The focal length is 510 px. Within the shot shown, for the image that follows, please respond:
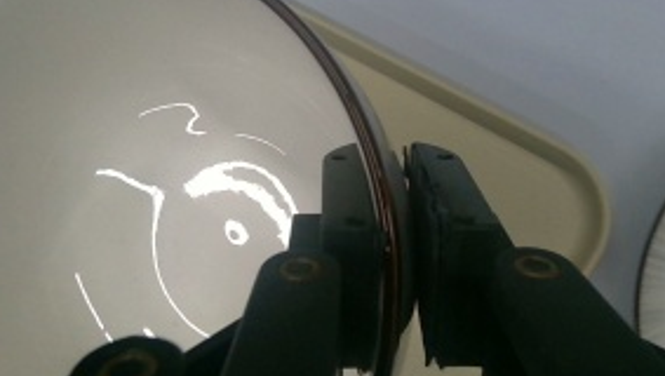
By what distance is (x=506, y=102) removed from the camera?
9.26 inches

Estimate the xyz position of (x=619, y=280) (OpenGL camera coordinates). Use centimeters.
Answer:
(12.1, -3.9, -21.5)

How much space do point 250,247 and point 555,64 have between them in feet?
0.56

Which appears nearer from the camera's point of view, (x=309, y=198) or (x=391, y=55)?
(x=309, y=198)

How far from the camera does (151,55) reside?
113 mm

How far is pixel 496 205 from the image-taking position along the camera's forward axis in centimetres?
23.1

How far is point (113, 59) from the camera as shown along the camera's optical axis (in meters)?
0.12

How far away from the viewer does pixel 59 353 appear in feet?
0.51

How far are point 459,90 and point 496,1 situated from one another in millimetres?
53

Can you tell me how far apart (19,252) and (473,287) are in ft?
0.44

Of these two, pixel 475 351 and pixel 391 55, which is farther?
pixel 391 55

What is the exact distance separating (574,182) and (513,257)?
170mm

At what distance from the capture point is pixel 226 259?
0.14 meters

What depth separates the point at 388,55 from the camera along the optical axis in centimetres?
24.1

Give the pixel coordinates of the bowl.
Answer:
[104, 259]

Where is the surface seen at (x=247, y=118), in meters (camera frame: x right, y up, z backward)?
(-0.020, 0.017, -0.122)

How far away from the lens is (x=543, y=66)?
9.10 inches

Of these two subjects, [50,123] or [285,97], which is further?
[50,123]
